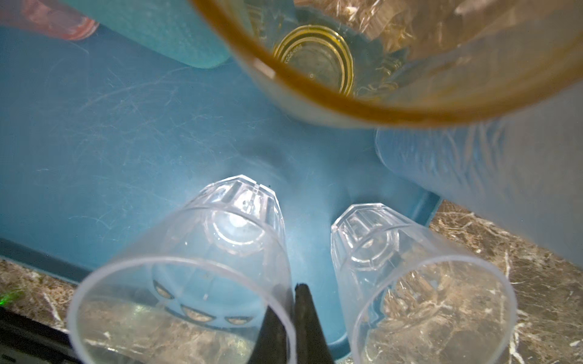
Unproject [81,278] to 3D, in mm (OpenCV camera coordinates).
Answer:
(-197, 86, 191)

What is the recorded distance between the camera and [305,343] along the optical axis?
2.43 inches

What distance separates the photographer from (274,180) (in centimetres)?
17.5

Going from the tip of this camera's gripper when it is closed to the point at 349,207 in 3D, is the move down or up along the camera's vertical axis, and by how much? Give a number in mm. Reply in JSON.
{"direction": "up", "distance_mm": 28}

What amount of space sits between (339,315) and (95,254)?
242 millimetres

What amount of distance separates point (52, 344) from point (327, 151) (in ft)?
1.131

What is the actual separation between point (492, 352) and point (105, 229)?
0.948ft

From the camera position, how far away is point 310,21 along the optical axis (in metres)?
0.149

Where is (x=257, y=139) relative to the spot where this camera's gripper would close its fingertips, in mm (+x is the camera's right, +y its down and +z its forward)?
(-27, -82, 72)

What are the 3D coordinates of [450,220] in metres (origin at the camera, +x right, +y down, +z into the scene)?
(0.149, 0.035, 0.191)

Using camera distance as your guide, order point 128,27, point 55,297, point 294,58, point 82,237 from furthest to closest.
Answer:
point 55,297 > point 82,237 > point 294,58 > point 128,27

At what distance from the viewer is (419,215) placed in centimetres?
18.1

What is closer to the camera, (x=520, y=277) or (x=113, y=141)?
(x=113, y=141)

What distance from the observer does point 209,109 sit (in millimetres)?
161

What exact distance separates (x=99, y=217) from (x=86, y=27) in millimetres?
140

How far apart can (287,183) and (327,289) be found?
0.108 meters

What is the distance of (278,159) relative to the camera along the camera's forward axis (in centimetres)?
17.1

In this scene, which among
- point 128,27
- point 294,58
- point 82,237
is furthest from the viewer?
point 82,237

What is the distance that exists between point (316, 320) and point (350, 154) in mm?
126

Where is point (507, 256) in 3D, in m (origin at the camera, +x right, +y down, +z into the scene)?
(0.213, 0.071, 0.200)

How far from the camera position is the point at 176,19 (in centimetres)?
8.2

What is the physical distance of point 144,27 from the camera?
83 mm

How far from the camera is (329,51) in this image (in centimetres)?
15.4

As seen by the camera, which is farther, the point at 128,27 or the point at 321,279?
the point at 321,279

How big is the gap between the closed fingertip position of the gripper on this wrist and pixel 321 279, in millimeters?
115

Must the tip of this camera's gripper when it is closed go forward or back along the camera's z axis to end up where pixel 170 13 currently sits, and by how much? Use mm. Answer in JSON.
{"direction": "back", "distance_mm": 17}

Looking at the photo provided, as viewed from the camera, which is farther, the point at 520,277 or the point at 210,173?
the point at 520,277
